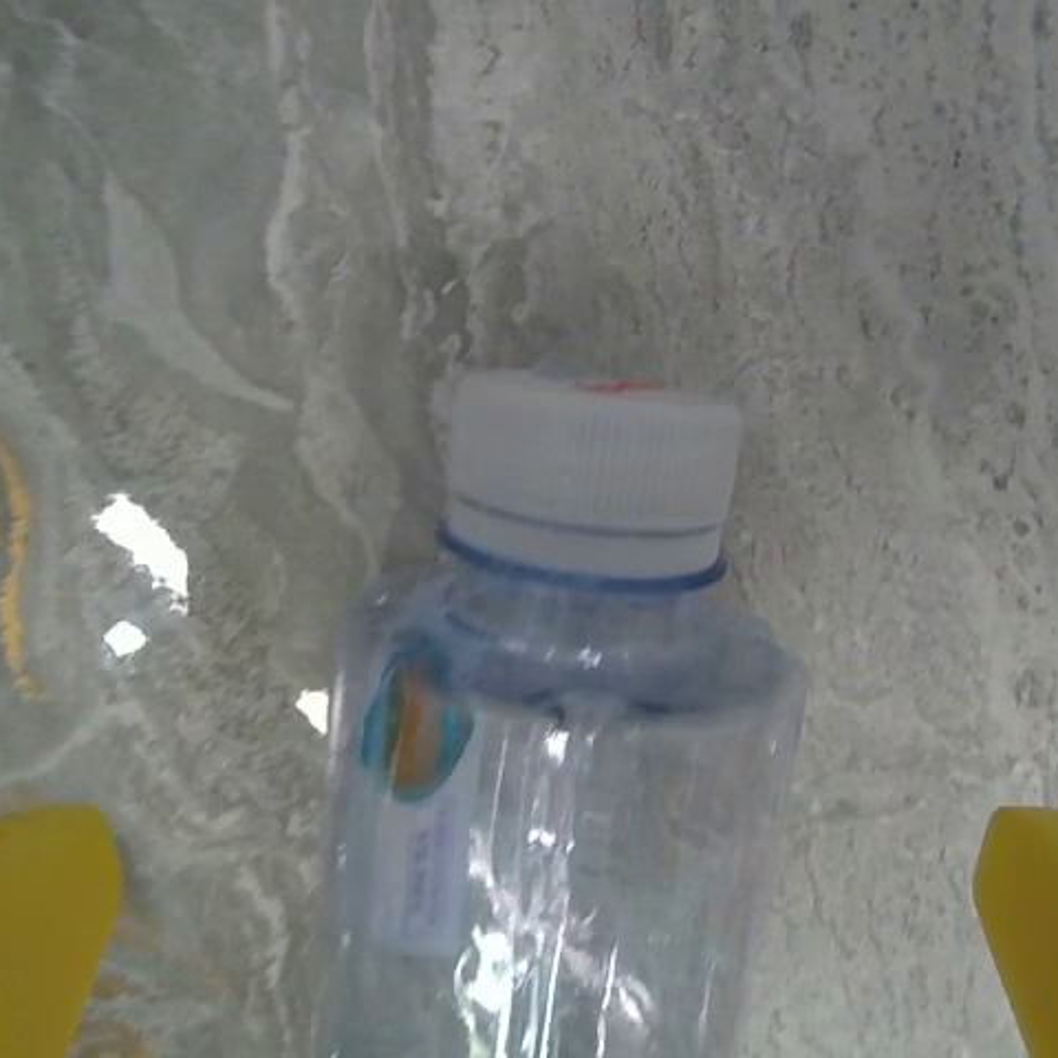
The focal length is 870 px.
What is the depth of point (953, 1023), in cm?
15.4
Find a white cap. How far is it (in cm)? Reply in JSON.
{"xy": [594, 479], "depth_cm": 11.8}
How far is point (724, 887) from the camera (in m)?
0.144
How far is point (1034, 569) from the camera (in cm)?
13.4
